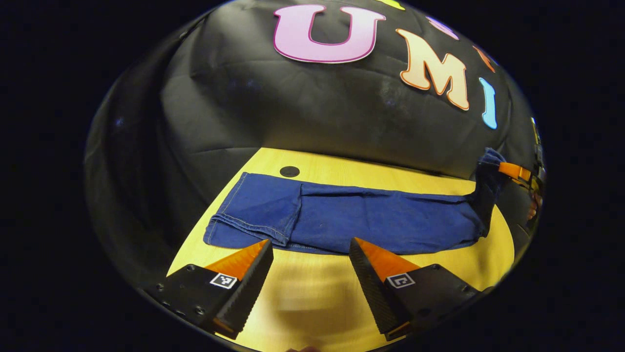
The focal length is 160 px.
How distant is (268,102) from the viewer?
39.6 cm

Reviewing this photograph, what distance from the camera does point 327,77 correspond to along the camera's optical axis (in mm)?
331

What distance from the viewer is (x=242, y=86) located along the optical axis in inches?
14.01

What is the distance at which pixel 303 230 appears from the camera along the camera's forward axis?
260 mm

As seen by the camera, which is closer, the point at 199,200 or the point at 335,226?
the point at 335,226

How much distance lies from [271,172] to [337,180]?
7.20 inches

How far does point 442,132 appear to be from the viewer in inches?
14.75

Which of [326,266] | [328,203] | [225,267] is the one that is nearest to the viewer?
[225,267]

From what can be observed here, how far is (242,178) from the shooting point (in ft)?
1.22

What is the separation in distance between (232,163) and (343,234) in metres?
0.48

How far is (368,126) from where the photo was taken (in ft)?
1.37

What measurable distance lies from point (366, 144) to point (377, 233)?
317 millimetres

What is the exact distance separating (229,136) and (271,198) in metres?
0.33

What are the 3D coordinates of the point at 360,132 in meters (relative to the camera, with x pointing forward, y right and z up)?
(0.437, 0.145, 0.161)

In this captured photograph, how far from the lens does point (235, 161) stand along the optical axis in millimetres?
522

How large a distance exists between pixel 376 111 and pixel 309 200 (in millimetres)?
333

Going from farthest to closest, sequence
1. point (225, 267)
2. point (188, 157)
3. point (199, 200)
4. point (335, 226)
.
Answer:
1. point (199, 200)
2. point (188, 157)
3. point (335, 226)
4. point (225, 267)

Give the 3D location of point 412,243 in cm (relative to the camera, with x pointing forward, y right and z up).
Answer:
(23.7, 19.5, -14.0)

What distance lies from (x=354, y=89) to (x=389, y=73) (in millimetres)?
122

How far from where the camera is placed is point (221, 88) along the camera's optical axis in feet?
1.16

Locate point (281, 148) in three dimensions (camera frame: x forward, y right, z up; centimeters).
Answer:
(51.6, -10.6, 12.2)

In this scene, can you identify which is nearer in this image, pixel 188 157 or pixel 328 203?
pixel 328 203

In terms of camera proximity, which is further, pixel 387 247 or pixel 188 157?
pixel 188 157
